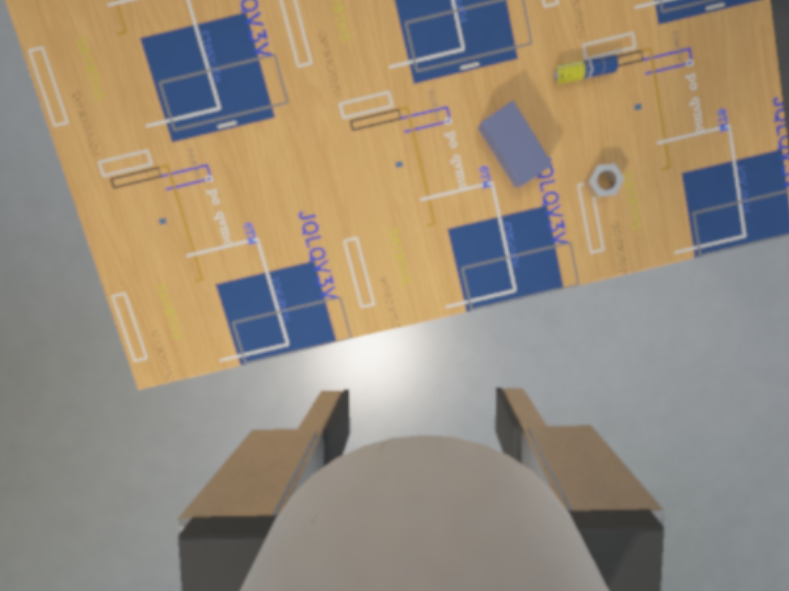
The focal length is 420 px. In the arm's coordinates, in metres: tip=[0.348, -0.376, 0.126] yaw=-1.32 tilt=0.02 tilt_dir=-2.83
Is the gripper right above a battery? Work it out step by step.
Battery: at (585, 69)
Where the gripper would land: (421, 296)
Offset right in the picture ≈ 0.135 m
Offset up in the picture ≈ 0.187 m
Picture right, in the arm's axes = (cos(yaw), sin(yaw)) = (cos(-1.32), sin(-1.32)) = (0.248, -0.969)
Picture up, in the arm's axes = (-sin(yaw), cos(yaw)) = (0.969, 0.248)
Move = offset right × picture right + offset up × picture up = 0.135 × (0.248, -0.969) + 0.187 × (0.969, 0.248) = (0.215, -0.084) m
Goal = tip + move = (0.348, -0.376) + (0.215, -0.084) = (0.563, -0.460) m
Length of the move = √(0.215² + (-0.084)²) = 0.231 m
Lined up (within 0.02 m)? 0.231 ≥ 0.02, so no
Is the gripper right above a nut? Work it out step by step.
Nut: at (612, 176)
Where the gripper would land: (421, 296)
Offset right in the picture ≈ 0.164 m
Offset up in the picture ≈ 0.103 m
Picture right, in the arm's axes = (cos(yaw), sin(yaw)) = (cos(-1.32), sin(-1.32)) = (0.248, -0.969)
Picture up, in the arm's axes = (-sin(yaw), cos(yaw)) = (0.969, 0.248)
Move = offset right × picture right + offset up × picture up = 0.164 × (0.248, -0.969) + 0.103 × (0.969, 0.248) = (0.140, -0.133) m
Goal = tip + move = (0.348, -0.376) + (0.140, -0.133) = (0.488, -0.509) m
Length of the move = √(0.140² + (-0.133)²) = 0.193 m
Lined up (within 0.02 m)? 0.193 ≥ 0.02, so no
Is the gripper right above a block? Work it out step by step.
Block: at (515, 145)
Where the gripper would land: (421, 296)
Offset right in the picture ≈ 0.076 m
Offset up in the picture ≈ 0.126 m
Picture right, in the arm's axes = (cos(yaw), sin(yaw)) = (cos(-1.32), sin(-1.32)) = (0.248, -0.969)
Picture up, in the arm's axes = (-sin(yaw), cos(yaw)) = (0.969, 0.248)
Move = offset right × picture right + offset up × picture up = 0.076 × (0.248, -0.969) + 0.126 × (0.969, 0.248) = (0.141, -0.042) m
Goal = tip + move = (0.348, -0.376) + (0.141, -0.042) = (0.489, -0.418) m
Length of the move = √(0.141² + (-0.042)²) = 0.147 m
Lined up (within 0.02 m)? 0.147 ≥ 0.02, so no
